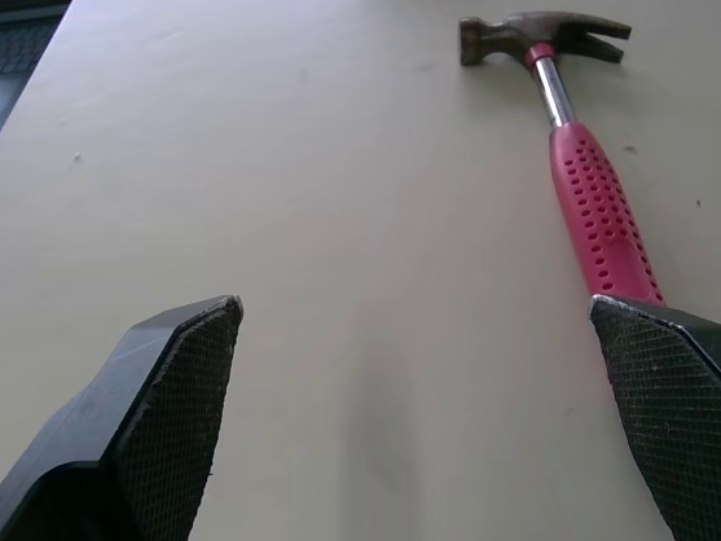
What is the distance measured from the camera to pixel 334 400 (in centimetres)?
14.7

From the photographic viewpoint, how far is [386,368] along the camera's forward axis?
5.98 inches

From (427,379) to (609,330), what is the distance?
63mm

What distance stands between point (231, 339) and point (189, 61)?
228 mm

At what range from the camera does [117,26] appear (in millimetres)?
310

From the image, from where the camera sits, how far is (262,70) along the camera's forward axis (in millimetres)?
257

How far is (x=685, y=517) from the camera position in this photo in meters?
0.071

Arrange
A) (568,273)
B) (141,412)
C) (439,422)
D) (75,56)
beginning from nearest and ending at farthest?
(141,412)
(439,422)
(568,273)
(75,56)

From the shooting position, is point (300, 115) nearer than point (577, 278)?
No

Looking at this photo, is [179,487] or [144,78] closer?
[179,487]

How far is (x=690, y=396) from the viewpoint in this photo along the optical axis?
0.070 meters

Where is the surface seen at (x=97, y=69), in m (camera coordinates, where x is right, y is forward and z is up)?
(-0.145, 0.283, 0.111)

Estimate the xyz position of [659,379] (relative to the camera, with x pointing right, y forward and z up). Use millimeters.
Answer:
(47, 79, -17)

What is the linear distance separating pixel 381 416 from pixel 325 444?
1.7 cm

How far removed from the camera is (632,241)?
6.07 inches

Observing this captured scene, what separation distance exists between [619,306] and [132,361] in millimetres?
81

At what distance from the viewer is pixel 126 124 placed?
0.247m

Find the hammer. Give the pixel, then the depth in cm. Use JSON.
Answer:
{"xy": [590, 197], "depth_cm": 16.6}
